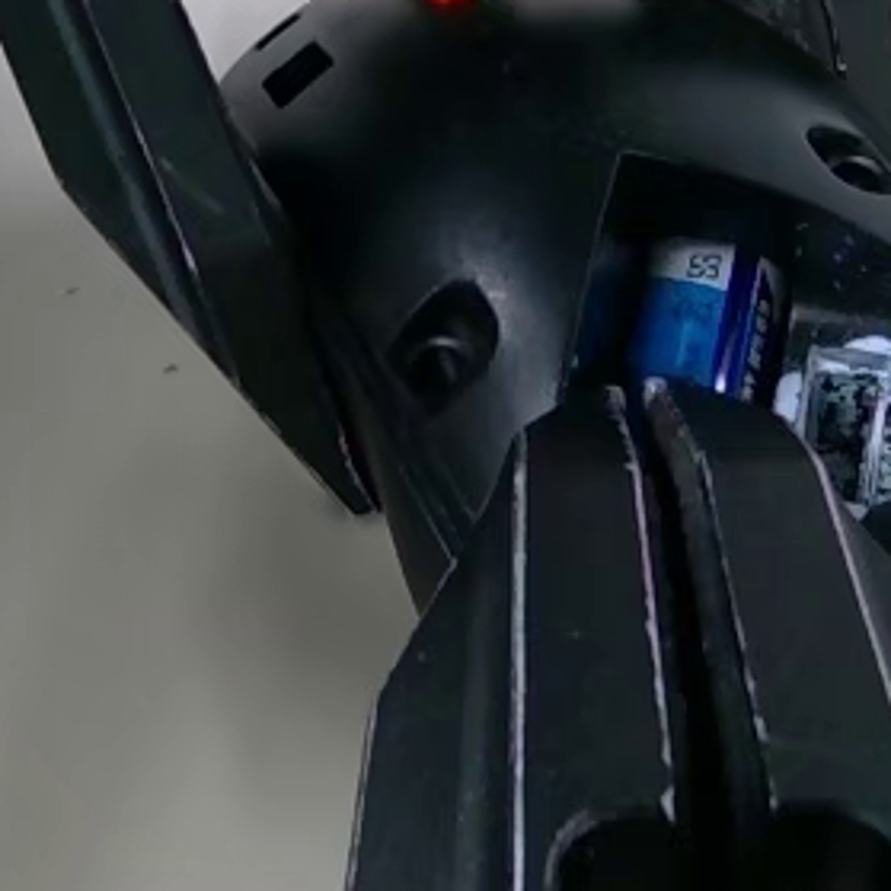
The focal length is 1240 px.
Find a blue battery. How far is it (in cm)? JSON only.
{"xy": [710, 320], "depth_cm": 10.4}
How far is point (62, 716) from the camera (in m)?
0.107
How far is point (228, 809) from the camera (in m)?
0.100
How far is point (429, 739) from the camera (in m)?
0.061
